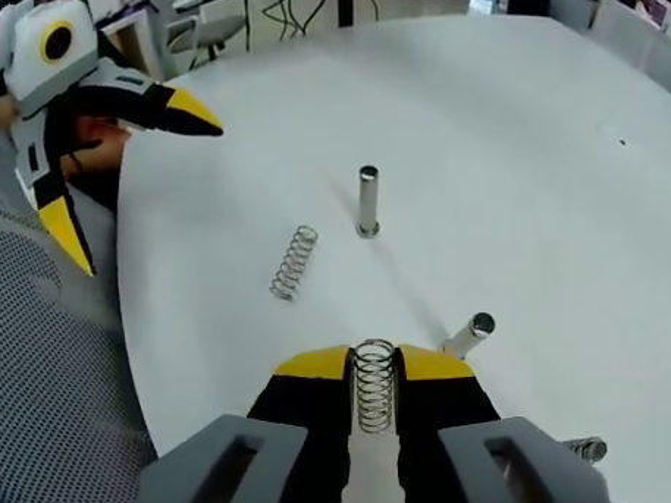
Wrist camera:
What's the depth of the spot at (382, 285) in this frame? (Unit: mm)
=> 204 millimetres
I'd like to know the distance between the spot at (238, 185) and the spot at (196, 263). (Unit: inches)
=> 3.2 inches
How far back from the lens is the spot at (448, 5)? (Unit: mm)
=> 3005 millimetres
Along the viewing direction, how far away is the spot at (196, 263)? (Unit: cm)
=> 22.3 centimetres
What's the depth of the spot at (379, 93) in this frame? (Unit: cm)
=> 33.6 centimetres
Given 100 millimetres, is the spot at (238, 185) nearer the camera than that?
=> No
